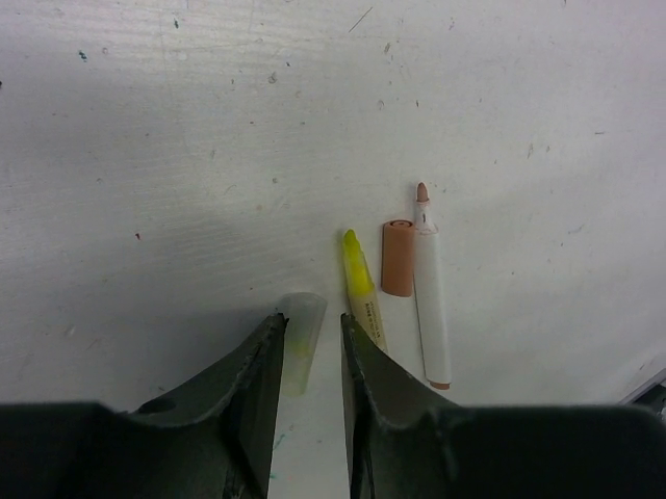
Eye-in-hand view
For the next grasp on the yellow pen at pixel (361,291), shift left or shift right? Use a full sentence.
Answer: From the hand's current position, the yellow pen at pixel (361,291) is to the right.
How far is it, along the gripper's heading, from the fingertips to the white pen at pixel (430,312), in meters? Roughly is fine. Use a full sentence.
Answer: The approach depth from the fingertips to the white pen at pixel (430,312) is about 0.02 m.
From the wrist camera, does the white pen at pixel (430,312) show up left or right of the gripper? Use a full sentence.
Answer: To reach the white pen at pixel (430,312), the hand has to go right.
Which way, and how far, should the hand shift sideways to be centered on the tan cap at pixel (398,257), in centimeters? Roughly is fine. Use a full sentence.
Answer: To be in line with the tan cap at pixel (398,257), the fingertips should slide 3 cm to the right.
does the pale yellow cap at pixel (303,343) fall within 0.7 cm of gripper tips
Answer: no
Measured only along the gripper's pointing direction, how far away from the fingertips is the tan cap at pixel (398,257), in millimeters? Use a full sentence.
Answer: Only counting the approach direction, the tan cap at pixel (398,257) is forward of the fingertip plane by 27 mm.
